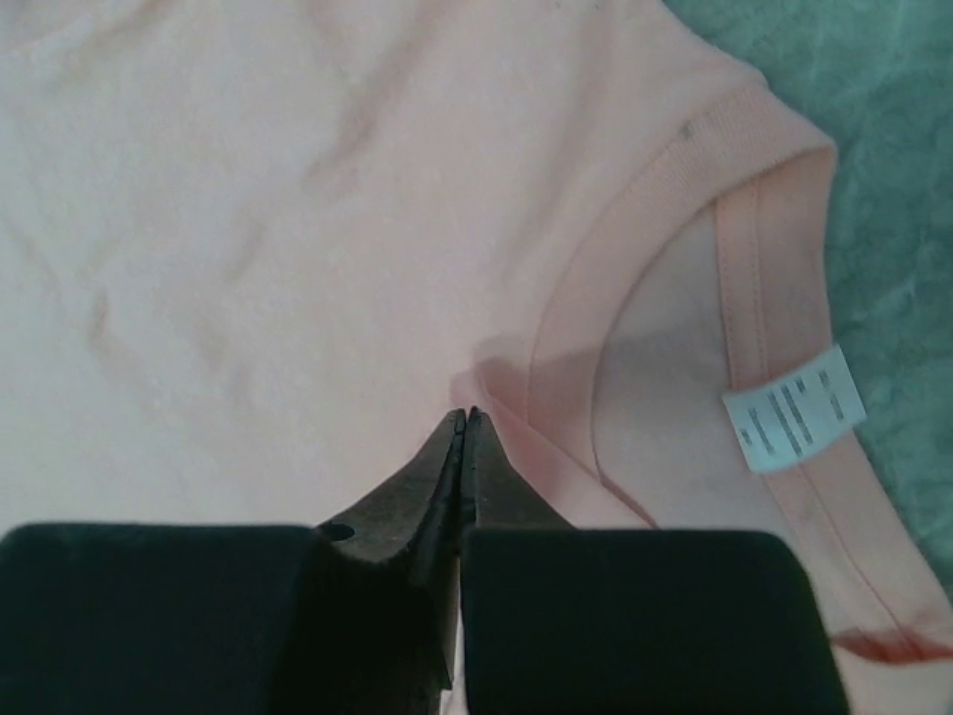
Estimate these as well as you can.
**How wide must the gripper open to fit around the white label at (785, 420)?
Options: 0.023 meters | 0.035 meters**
0.035 meters

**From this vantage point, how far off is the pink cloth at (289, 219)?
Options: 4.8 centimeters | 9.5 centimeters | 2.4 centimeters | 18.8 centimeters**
18.8 centimeters

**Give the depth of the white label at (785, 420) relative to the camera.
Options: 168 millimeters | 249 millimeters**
168 millimeters

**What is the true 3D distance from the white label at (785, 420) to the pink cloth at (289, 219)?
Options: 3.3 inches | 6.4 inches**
6.4 inches

